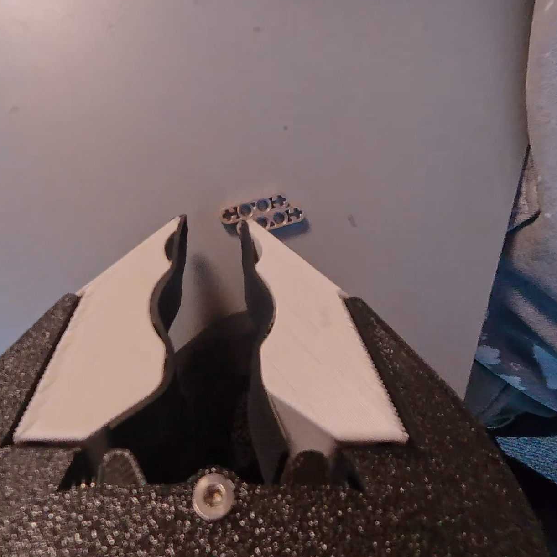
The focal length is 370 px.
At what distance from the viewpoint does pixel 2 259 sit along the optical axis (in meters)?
0.14

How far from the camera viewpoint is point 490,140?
0.19 meters

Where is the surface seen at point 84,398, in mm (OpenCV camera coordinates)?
(-37, 22, 65)

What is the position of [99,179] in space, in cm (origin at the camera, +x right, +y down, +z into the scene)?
(-8.1, -4.4, 14.9)

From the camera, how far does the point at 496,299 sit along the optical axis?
8.36 inches

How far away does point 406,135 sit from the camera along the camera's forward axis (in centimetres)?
18.1

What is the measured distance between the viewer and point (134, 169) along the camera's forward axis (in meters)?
0.15

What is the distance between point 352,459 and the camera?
0.07 m

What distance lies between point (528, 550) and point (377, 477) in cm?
2.0

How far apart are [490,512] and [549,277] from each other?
0.16 meters

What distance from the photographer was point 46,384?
0.218ft

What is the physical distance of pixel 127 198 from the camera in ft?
0.50

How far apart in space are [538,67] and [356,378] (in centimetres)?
17.3

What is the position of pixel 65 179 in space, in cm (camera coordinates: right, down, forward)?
(-9.5, -4.4, 14.6)

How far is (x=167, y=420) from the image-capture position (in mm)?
71
